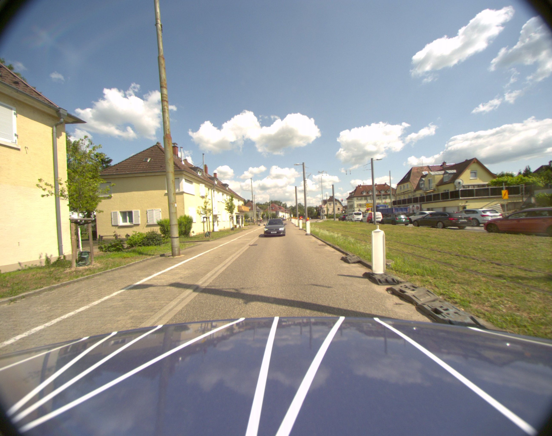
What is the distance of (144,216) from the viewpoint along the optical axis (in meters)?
18.7

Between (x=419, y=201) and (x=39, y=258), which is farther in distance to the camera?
(x=419, y=201)

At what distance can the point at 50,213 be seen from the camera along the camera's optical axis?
7878 mm

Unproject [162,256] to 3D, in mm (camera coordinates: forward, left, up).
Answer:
(9344, 5512, -1734)

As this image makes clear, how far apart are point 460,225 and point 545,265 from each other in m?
11.1

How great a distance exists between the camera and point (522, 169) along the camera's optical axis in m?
34.9

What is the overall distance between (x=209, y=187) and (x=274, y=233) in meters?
13.7

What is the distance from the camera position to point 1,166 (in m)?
6.56

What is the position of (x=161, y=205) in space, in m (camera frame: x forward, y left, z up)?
(18.57, 11.02, 1.40)

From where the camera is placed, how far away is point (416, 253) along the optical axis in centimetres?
844

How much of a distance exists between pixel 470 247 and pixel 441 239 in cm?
289

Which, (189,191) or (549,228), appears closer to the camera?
(549,228)

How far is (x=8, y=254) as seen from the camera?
6.64 m

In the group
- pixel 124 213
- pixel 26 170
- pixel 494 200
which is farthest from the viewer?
pixel 494 200

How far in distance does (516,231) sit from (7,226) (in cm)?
2288

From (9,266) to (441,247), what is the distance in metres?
17.3

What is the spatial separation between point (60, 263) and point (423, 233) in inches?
825

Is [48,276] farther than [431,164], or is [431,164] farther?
[431,164]

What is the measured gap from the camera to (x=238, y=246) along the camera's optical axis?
1181 cm

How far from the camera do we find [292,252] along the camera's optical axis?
9.16 meters

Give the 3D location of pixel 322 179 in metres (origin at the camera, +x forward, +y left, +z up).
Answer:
(56.00, -13.07, 11.66)

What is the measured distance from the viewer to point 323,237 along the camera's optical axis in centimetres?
1347

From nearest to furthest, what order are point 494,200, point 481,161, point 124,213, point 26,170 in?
point 26,170 → point 124,213 → point 494,200 → point 481,161
